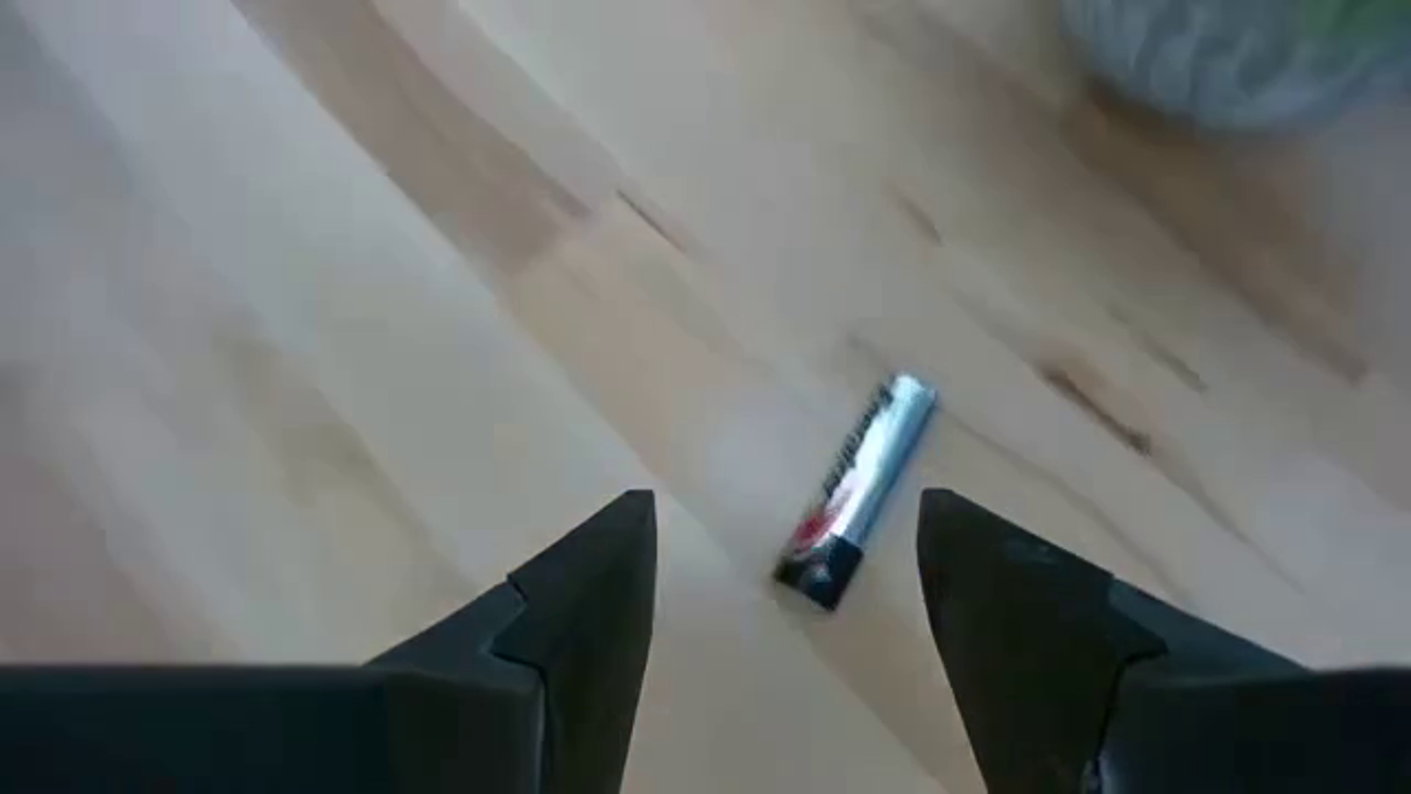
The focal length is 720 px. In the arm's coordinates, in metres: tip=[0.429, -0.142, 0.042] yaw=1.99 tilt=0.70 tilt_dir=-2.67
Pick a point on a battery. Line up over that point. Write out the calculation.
Battery: pixel (821, 559)
Spot straight below the gripper: (777, 555)
Offset right in the picture ≈ 0.008 m
Offset up in the picture ≈ -0.001 m
Picture right, in the arm's axes = (cos(yaw), sin(yaw)) = (cos(1.99), sin(1.99)) = (-0.407, 0.913)
Picture up, in the arm's axes = (-sin(yaw), cos(yaw)) = (-0.913, -0.407)
Move = offset right × picture right + offset up × picture up = 0.008 × (-0.407, 0.913) + (-0.001) × (-0.913, -0.407) = (-0.002, 0.008) m
Target = tip + move = (0.429, -0.142) + (-0.002, 0.008) = (0.427, -0.134) m
Distance to move = √((-0.002)² + 0.008²) = 0.008 m
Lined up before the move (within 0.02 m)? 0.008 < 0.02, so yes
